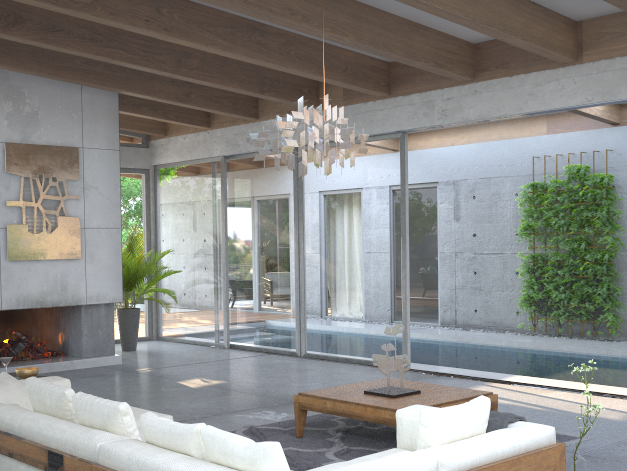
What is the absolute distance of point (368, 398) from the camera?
6333 millimetres

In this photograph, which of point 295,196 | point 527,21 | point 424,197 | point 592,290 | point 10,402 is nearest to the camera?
point 10,402

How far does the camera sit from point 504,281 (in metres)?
14.1

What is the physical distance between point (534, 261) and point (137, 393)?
7.06m

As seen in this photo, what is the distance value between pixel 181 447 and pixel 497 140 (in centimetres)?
1117

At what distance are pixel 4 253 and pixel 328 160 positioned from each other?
5550 millimetres

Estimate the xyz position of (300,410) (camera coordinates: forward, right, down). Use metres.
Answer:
(6.59, -0.10, 1.31)

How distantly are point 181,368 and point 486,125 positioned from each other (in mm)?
6795

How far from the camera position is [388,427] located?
692cm

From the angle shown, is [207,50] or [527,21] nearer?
[527,21]

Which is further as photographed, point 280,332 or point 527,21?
point 280,332

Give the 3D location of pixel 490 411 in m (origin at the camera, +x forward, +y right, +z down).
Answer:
(4.79, 0.97, 0.96)

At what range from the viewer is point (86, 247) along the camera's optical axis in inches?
422

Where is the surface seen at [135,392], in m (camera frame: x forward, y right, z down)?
(8.84, -1.80, 1.58)

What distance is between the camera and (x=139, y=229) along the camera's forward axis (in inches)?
540

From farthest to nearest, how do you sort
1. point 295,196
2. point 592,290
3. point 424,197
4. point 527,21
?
1. point 424,197
2. point 592,290
3. point 295,196
4. point 527,21

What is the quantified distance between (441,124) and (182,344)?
5.59 meters

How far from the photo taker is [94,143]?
10.8 meters

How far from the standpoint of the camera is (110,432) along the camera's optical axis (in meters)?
4.53

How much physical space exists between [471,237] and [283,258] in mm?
4136

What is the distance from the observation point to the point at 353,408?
6.16 meters

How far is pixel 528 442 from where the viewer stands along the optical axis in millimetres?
4372

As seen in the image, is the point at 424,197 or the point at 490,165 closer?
the point at 490,165
